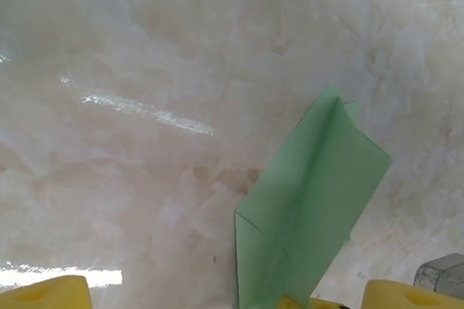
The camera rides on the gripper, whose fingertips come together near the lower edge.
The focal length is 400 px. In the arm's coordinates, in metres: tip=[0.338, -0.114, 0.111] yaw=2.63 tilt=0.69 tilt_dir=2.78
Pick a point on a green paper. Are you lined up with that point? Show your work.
Green paper: at (299, 213)
Where the gripper would land, going straight down: (77, 168)
Offset right in the image ≈ 0.134 m
Offset up in the image ≈ -0.066 m
Image right, in the arm's axes = (cos(yaw), sin(yaw)) = (cos(2.63), sin(2.63)) = (-0.872, 0.490)
Image up, in the arm's axes = (-sin(yaw), cos(yaw)) = (-0.490, -0.872)
Move = offset right * image right + offset up * image up = 0.134 * (-0.872, 0.490) + (-0.066) * (-0.490, -0.872) = (-0.085, 0.123) m
Target = tip + move = (0.338, -0.114) + (-0.085, 0.123) = (0.253, 0.009) m
Length of the move = sqrt((-0.085)^2 + 0.123^2) = 0.150 m
Lined up (within 0.02 m)? 0.150 >= 0.02, so no
